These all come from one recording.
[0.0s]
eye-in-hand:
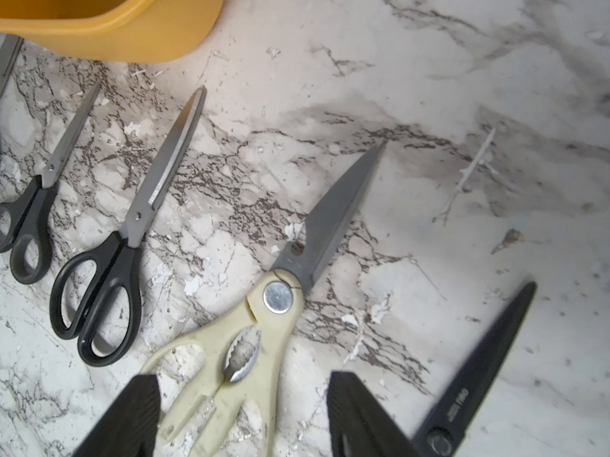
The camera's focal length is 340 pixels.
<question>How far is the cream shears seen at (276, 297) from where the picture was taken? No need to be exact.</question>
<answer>171 millimetres</answer>
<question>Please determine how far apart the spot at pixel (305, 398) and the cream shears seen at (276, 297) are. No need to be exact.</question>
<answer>50 millimetres</answer>
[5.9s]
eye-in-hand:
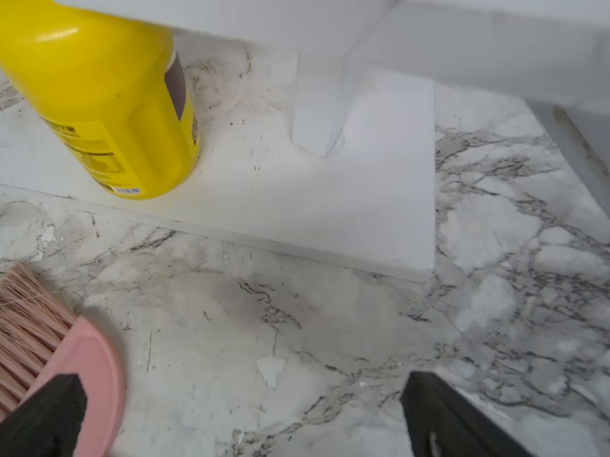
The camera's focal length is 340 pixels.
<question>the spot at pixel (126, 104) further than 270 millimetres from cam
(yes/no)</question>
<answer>no</answer>
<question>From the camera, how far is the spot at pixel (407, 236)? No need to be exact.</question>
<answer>206 millimetres</answer>
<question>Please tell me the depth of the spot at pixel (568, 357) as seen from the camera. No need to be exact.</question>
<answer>210 millimetres</answer>
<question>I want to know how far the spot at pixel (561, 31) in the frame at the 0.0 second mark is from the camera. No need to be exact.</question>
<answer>165 millimetres</answer>
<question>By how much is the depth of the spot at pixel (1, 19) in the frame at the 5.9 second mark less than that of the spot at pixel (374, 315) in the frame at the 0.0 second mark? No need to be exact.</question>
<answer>79 millimetres</answer>
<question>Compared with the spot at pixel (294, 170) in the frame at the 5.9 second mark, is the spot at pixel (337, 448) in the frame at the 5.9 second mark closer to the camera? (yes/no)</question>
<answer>yes</answer>
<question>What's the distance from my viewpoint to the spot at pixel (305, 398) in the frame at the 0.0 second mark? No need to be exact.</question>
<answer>181 millimetres</answer>
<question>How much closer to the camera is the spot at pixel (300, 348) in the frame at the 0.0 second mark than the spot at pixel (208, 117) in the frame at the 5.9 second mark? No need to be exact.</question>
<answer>42 millimetres</answer>
